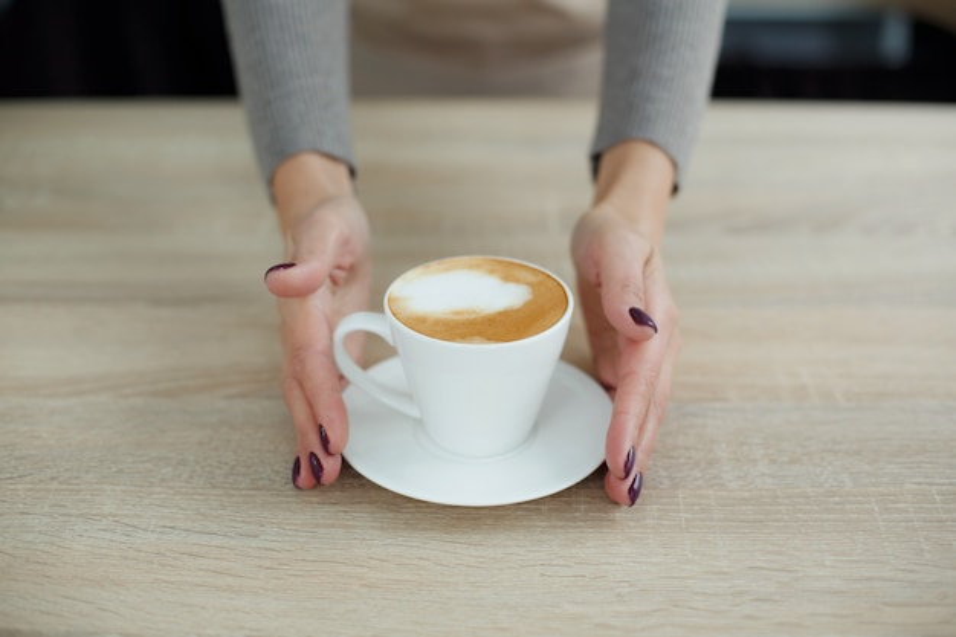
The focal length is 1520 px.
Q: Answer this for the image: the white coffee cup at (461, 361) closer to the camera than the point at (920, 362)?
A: yes
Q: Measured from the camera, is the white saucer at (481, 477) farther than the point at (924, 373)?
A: no
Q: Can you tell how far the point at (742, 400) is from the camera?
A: 88.3 centimetres
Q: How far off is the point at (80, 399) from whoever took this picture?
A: 88.4 centimetres
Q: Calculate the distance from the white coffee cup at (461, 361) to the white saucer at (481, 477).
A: 6.7 centimetres
